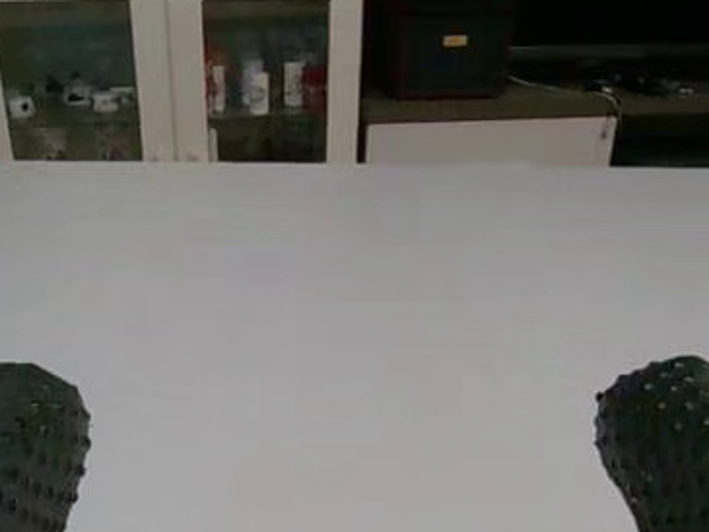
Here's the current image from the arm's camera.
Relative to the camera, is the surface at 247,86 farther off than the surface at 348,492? yes
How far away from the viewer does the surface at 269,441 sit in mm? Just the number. 292
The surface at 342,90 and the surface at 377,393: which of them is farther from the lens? surface at 342,90
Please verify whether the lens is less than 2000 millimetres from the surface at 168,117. yes
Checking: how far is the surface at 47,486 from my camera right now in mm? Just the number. 85
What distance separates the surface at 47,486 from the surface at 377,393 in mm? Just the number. 250
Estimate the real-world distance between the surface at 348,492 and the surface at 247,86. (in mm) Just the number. 1139
